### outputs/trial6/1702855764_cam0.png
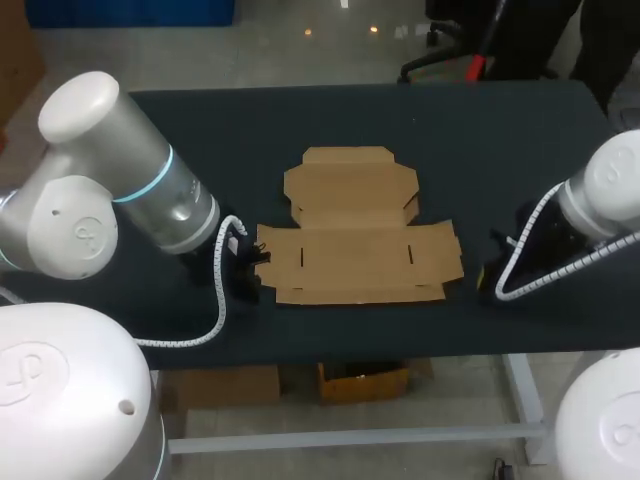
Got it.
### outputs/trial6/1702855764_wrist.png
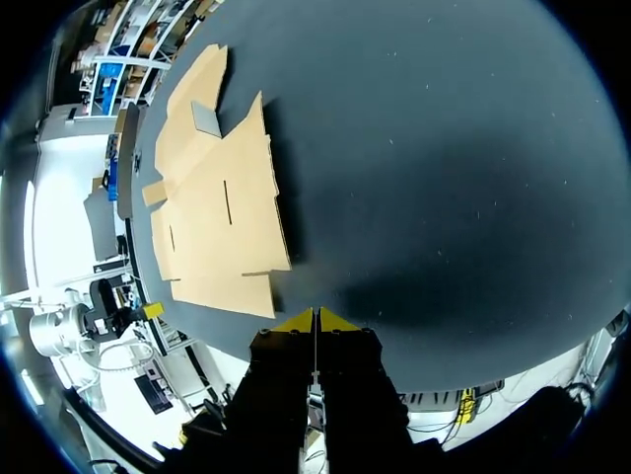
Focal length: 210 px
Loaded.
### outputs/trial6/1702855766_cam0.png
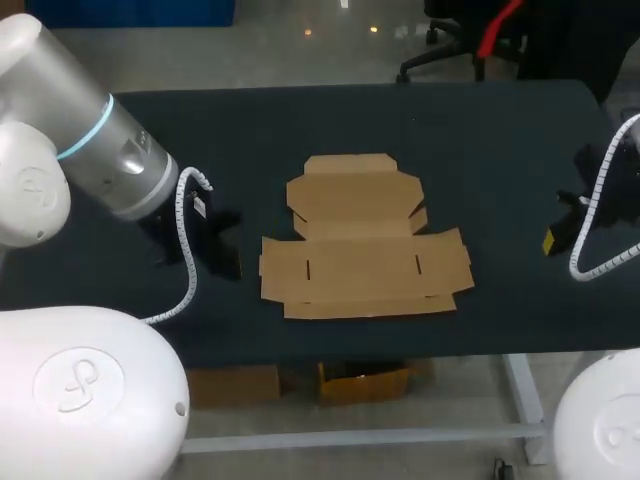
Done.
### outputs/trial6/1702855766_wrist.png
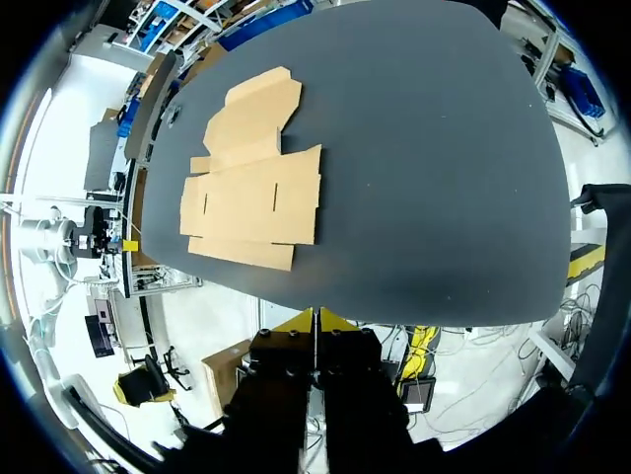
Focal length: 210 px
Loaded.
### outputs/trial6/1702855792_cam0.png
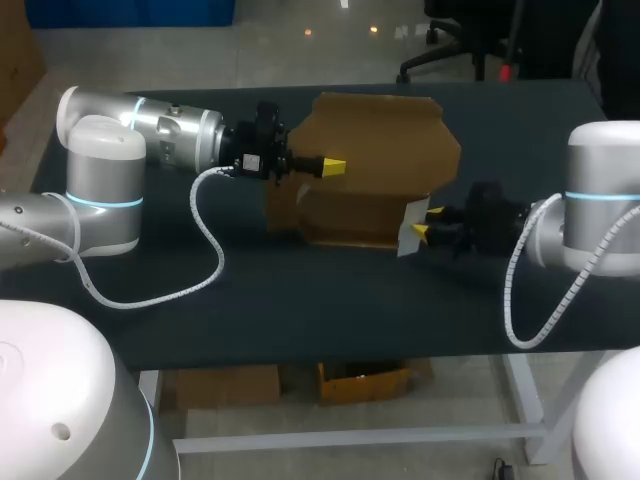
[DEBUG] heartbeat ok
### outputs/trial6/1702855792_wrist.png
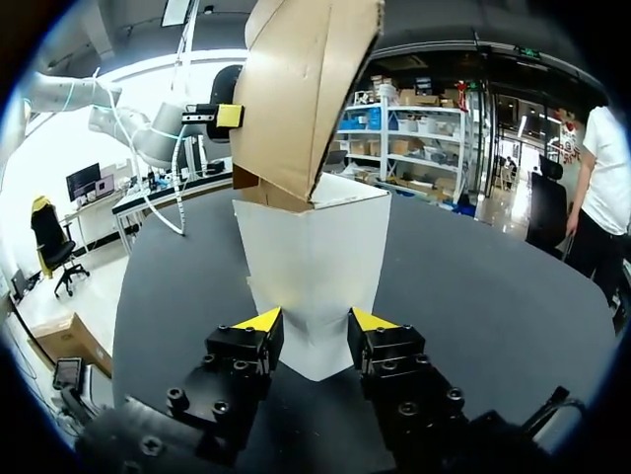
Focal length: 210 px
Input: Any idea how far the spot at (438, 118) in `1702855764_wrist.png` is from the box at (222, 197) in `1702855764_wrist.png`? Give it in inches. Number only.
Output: 8
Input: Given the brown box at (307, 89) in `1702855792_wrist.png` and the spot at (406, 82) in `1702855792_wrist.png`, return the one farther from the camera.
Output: spot at (406, 82) in `1702855792_wrist.png`
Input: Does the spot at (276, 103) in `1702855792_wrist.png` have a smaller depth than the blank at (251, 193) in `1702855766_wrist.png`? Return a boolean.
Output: True
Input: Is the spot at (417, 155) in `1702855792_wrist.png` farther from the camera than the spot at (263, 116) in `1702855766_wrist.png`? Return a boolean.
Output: True
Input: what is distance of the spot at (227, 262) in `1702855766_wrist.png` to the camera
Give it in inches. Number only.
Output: 14
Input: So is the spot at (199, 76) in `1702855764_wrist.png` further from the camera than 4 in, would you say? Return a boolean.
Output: True
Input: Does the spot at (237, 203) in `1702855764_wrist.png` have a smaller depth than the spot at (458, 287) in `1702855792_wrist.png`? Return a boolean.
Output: True
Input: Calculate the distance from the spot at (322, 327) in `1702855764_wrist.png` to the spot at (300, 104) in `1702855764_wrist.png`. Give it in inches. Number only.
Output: 6
